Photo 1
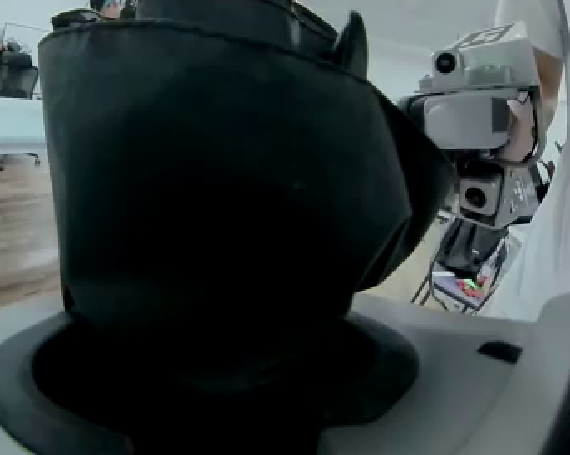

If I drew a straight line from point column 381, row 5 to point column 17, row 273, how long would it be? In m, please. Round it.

5.7 m.

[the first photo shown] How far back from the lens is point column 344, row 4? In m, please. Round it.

3.6 m.

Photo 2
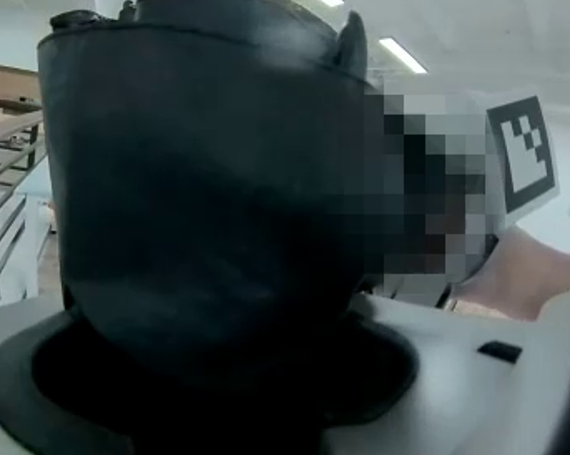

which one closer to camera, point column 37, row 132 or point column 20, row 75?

Point column 37, row 132.

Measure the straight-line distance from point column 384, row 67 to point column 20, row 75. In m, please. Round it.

7.8 m.

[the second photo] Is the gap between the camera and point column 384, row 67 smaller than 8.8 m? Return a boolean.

True

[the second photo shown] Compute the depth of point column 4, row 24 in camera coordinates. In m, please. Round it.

1.7 m.

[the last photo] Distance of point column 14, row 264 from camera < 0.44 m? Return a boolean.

False

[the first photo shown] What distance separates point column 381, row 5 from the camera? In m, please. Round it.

3.4 m.

